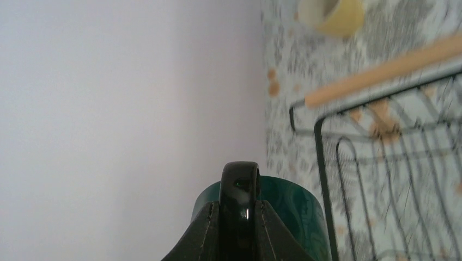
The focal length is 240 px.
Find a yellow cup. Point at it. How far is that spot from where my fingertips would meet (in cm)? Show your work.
Where the fingertips would meet: at (236, 215), depth ≈ 9.5 cm
Yellow cup: at (334, 16), depth ≈ 36.9 cm
Forward = object depth - fingertip depth = 36.9 - 9.5 = 27.4 cm
Right of the fingertips ≈ 15.9 cm
Down from the fingertips ≈ -21.3 cm
Total distance = √(forward² + right² + down²) = √(27.4² + 15.9² + (-21.3)²) = 38.2 cm
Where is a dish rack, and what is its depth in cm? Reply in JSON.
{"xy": [389, 153], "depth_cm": 37.1}
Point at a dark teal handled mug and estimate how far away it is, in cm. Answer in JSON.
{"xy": [296, 205], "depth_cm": 12.6}
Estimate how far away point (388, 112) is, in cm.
37.7
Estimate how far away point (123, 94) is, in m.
0.389
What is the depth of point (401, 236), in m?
0.349
